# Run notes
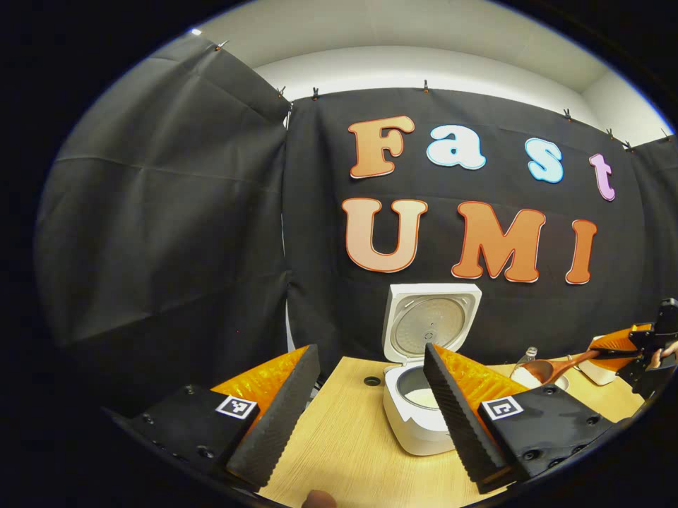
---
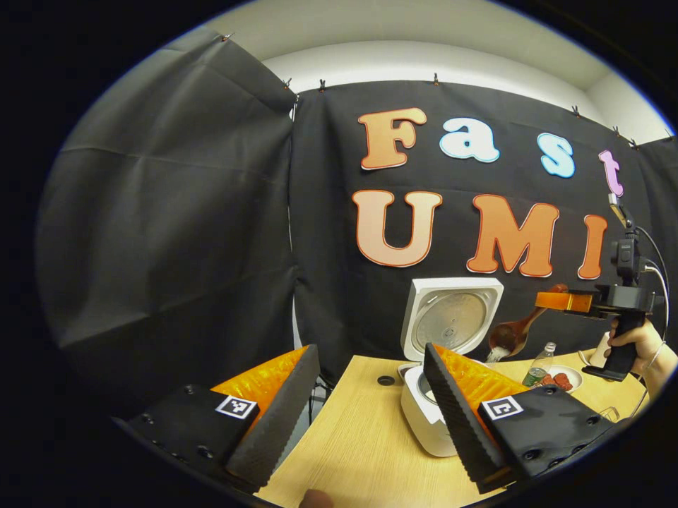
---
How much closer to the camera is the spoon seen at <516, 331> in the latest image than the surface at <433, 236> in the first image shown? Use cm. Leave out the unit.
45.6

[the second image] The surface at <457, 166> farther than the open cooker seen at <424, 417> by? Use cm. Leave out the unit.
37.1

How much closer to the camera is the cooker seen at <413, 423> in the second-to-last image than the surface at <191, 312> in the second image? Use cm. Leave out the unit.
23.9

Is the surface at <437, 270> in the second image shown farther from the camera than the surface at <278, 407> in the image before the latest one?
Yes.

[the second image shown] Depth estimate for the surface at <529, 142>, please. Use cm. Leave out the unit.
52.9

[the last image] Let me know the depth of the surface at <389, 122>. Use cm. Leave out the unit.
73.8

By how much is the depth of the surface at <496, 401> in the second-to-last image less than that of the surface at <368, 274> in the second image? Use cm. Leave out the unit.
80.4

